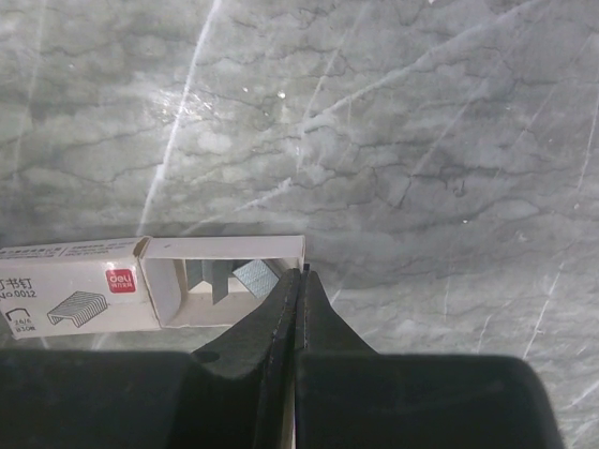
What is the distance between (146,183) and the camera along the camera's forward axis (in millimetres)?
138

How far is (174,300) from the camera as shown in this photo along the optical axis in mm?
152

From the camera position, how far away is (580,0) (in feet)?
0.358

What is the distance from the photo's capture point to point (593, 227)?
0.147 m

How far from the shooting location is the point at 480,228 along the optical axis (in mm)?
147

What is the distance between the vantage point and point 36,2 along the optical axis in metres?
0.111

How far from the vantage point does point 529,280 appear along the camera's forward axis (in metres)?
0.160

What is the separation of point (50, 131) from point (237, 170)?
5.6 centimetres

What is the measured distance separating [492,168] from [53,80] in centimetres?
13.5

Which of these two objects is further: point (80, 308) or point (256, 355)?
point (80, 308)

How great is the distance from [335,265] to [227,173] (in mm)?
52

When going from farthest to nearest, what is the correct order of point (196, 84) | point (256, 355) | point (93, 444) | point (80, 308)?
point (80, 308) > point (196, 84) > point (256, 355) > point (93, 444)

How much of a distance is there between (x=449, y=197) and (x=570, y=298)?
0.246 feet

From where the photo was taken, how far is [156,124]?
5.03 inches

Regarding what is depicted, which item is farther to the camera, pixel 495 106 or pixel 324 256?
pixel 324 256

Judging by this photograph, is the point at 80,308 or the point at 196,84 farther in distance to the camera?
the point at 80,308

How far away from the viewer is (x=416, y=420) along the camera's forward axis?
0.030 m

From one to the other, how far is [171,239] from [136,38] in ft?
0.211

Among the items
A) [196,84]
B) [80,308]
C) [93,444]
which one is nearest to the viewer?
[93,444]

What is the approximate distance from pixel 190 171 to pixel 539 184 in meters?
0.116

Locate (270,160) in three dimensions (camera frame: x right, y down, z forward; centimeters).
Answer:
(-0.9, -2.0, 13.4)

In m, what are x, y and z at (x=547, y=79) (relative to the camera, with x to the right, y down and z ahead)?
(0.073, -0.043, 0.120)

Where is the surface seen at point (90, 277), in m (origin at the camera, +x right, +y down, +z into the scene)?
(-0.067, 0.017, 0.137)
